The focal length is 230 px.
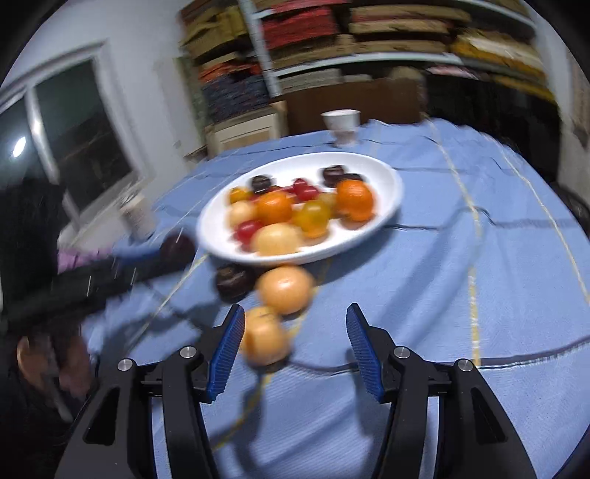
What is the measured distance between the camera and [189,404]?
5.0cm

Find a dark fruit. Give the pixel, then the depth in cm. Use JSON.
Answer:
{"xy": [233, 282], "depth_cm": 19.8}

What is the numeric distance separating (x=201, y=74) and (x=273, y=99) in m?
0.720

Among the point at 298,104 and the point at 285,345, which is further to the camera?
the point at 298,104

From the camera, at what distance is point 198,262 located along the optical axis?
26.8 cm

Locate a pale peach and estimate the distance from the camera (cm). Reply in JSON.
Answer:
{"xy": [264, 337], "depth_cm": 13.8}

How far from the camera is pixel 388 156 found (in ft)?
1.259

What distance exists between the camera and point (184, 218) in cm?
38.6

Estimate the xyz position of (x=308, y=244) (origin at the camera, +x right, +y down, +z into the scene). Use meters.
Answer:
(0.012, -0.007, 0.228)

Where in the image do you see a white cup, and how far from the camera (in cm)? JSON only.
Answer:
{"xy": [341, 127], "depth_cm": 43.5}

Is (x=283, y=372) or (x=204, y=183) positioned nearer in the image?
(x=283, y=372)

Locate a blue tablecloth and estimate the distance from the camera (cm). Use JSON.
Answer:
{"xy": [461, 295], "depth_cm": 14.5}

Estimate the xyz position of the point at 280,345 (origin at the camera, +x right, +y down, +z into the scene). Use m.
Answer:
(-0.010, 0.062, 0.141)

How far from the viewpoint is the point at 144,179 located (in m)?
1.180

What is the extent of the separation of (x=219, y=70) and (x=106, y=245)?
144.2cm

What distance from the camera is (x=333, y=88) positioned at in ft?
3.486

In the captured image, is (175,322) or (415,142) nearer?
(175,322)

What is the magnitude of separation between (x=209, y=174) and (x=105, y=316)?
0.450m

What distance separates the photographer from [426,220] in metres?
0.224

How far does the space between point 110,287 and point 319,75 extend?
4.839ft

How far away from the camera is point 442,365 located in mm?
68
